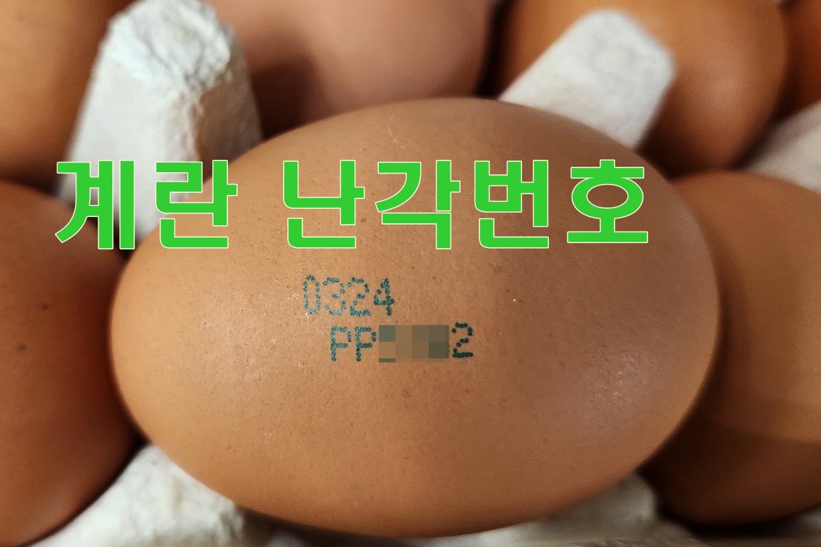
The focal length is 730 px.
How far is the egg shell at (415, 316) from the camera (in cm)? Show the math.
Edge pixels: (110, 316), (720, 316)
Physical span ~ 6.4 cm
Span in the image = 720 - 110 = 610 px
Depth = focal length * physical span / span in the image = 730 * 6.4 / 610 = 7.7 cm
